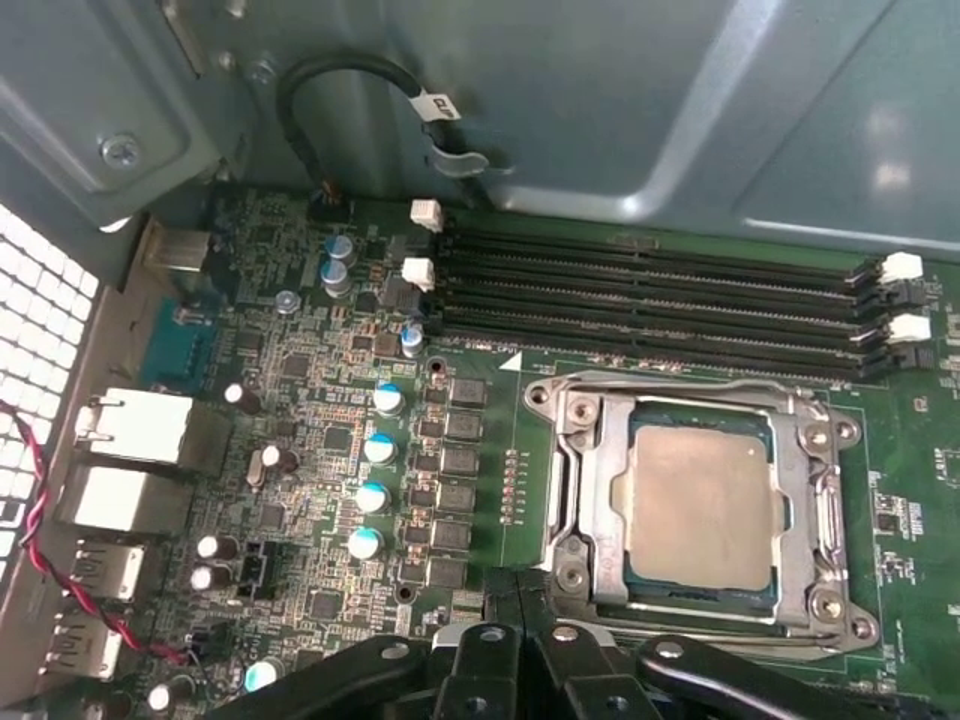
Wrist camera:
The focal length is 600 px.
Input: If a person described the thin metal lever as being to the left of the port block located at (137,428) here, did they make an error?
Output: yes
Input: Scanning this photo from top to bottom, which do you reach first, the thin metal lever or the port block located at (137,428)?
Output: the port block
Input: Is a rightward sweep from the image centre the one that risks meeting the port block located at (137,428)?
Output: no
Input: If you stood where the camera is, facing the same way, which way, right or left, would you turn your head to look straight at the thin metal lever?
Output: right
